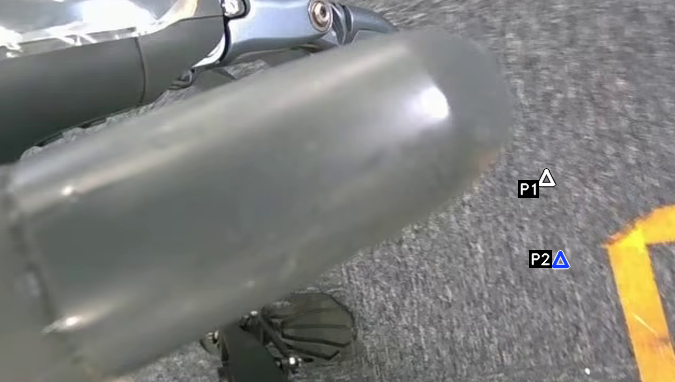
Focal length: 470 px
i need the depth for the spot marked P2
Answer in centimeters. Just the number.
30.5

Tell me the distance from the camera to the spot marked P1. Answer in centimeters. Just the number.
30.5

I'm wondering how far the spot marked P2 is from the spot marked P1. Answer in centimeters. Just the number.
5.3

